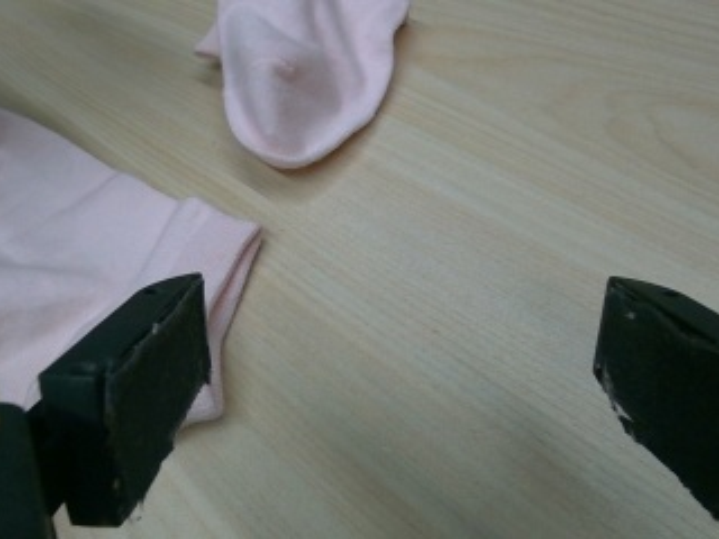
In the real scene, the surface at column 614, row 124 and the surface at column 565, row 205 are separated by 4.0 cm, point to point.
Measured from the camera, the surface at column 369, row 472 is 12.3 cm away.
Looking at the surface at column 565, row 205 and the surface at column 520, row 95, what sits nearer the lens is the surface at column 565, row 205.
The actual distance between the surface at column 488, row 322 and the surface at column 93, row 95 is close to 20.2 cm.
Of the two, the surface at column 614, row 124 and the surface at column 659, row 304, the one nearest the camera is the surface at column 659, row 304.
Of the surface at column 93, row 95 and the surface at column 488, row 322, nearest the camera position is the surface at column 488, row 322.
